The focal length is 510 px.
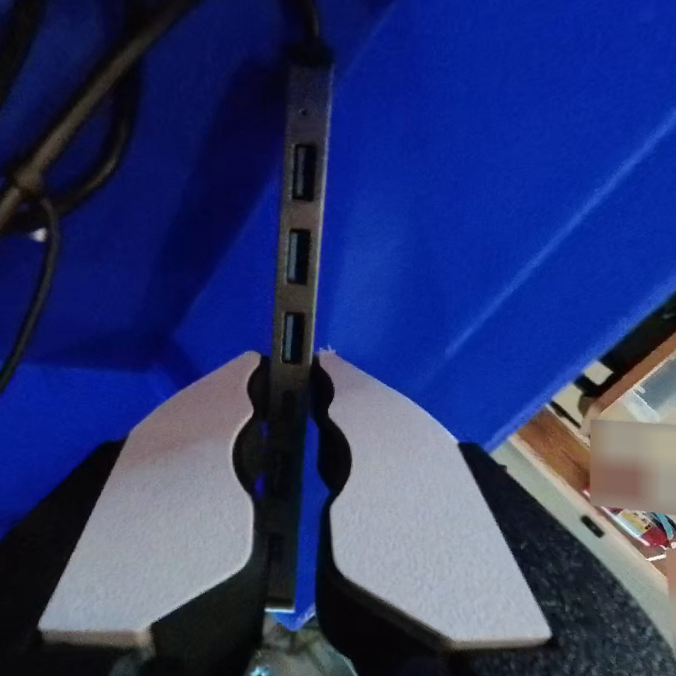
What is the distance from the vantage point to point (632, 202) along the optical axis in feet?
0.40

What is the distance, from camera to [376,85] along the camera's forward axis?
5.94 inches

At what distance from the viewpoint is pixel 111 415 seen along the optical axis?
6.01 inches

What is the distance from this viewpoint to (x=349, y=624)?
6.8cm

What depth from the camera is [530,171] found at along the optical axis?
0.431 ft

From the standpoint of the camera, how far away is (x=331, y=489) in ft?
0.34

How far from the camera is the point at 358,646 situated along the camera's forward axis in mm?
69

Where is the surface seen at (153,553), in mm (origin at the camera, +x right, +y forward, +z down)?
(-27, 68, 32)

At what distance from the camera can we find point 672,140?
0.12m

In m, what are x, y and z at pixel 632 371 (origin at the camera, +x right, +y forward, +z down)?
(0.733, 1.370, 0.105)

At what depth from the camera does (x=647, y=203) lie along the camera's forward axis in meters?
0.12

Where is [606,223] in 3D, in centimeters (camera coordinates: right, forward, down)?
(5.9, 12.4, -2.4)
